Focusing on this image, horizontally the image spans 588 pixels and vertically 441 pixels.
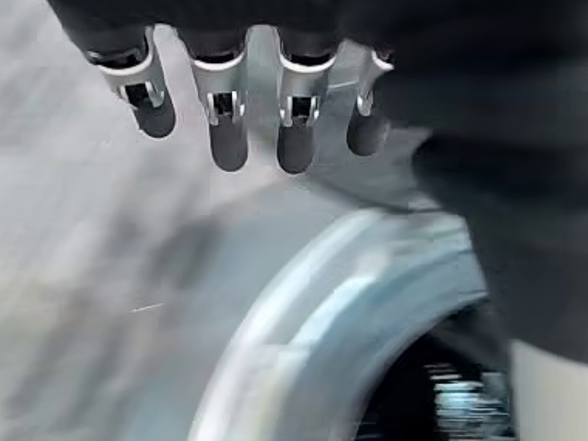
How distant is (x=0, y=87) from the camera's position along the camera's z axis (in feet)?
1.659

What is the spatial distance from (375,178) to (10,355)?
409 mm

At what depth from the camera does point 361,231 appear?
435mm

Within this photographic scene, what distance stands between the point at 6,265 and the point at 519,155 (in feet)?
1.786

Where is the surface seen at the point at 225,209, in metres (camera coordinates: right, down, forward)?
(-0.089, -0.013, 0.617)

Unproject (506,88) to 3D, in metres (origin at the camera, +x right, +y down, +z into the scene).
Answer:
(0.024, -0.015, 0.057)

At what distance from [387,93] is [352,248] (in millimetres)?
367

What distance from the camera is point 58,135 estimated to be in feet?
1.757

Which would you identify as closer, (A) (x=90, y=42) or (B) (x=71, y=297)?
(A) (x=90, y=42)

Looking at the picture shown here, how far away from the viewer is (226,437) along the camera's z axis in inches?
15.98

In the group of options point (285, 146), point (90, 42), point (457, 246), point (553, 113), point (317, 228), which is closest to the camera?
point (553, 113)

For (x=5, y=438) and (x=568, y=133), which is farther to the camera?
(x=5, y=438)

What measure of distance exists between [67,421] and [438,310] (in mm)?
409

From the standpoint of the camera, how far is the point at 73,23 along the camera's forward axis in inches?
3.78

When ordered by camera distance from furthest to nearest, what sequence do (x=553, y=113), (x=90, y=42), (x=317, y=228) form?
(x=317, y=228) > (x=90, y=42) > (x=553, y=113)

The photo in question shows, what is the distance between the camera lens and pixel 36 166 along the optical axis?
0.519m

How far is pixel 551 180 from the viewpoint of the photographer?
0.060 m

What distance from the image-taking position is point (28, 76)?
1.716ft

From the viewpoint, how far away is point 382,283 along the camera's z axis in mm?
410

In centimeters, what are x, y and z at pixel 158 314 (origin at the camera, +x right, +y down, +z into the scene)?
(-16.7, 11.7, 58.7)

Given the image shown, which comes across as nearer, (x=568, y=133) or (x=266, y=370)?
(x=568, y=133)

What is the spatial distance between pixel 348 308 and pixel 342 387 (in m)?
0.065

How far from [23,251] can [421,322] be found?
0.409 metres
